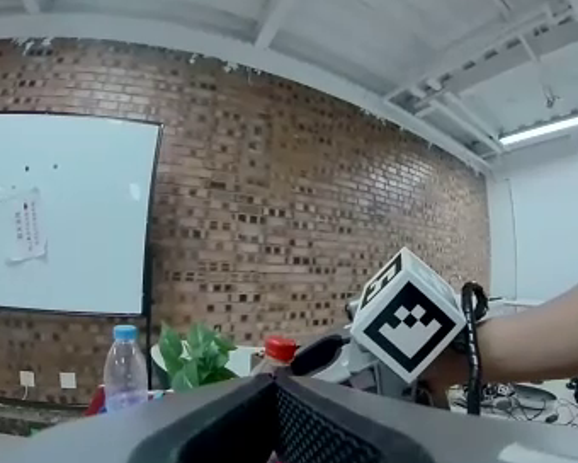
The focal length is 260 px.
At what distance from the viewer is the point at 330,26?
179.1 centimetres

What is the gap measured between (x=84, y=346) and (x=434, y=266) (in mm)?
2980

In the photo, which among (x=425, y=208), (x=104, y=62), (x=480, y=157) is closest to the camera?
(x=104, y=62)

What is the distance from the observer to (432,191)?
257.4 cm

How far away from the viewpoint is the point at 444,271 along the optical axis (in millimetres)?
2545

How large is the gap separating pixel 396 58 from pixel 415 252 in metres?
1.807

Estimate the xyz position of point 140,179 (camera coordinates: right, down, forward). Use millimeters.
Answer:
(-676, -248, 1063)

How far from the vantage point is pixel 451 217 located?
106.47 inches

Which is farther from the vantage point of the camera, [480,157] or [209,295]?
[480,157]

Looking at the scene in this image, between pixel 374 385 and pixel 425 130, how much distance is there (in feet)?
9.900

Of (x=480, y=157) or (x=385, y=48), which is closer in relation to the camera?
(x=385, y=48)

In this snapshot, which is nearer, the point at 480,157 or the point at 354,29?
the point at 354,29

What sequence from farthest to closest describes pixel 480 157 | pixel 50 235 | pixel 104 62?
1. pixel 480 157
2. pixel 104 62
3. pixel 50 235

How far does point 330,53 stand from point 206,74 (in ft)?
3.793

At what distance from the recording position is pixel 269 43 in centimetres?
180.4

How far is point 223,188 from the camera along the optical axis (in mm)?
1562

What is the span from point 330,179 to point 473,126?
203.9 centimetres

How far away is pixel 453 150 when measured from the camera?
9.402 feet

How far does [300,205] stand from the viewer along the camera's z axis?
70.71 inches

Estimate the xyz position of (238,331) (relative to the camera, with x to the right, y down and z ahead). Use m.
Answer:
(-0.307, 0.615, 1.490)

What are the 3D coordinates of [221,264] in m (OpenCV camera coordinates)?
(-0.403, 0.198, 1.496)

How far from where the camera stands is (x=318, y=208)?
1867mm

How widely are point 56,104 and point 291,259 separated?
1.799 m
